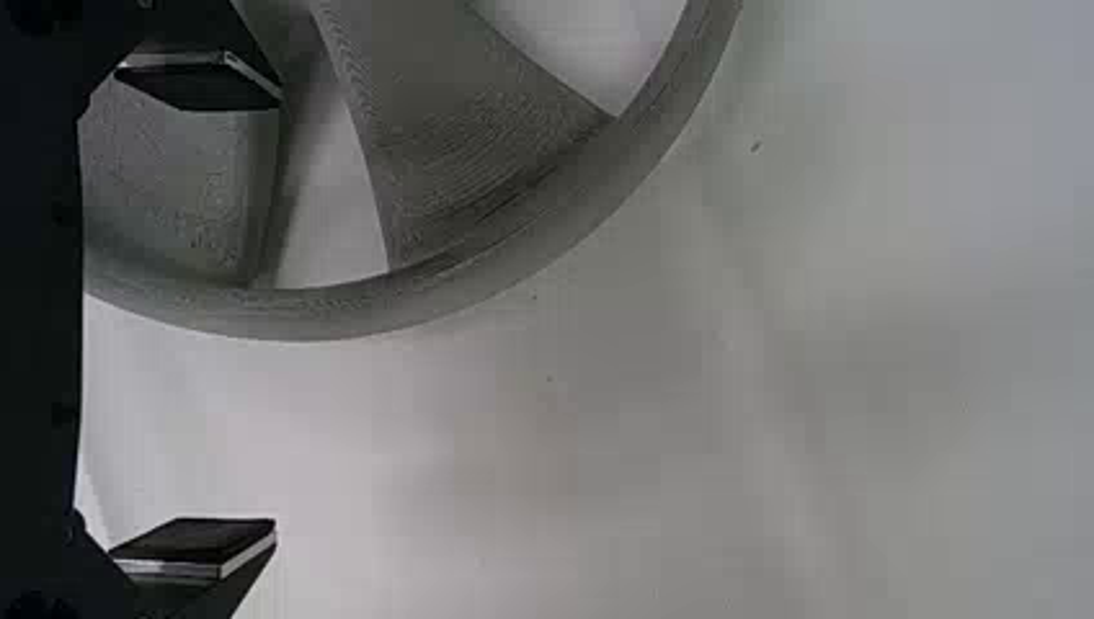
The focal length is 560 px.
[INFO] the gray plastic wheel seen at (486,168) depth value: 18.3 centimetres
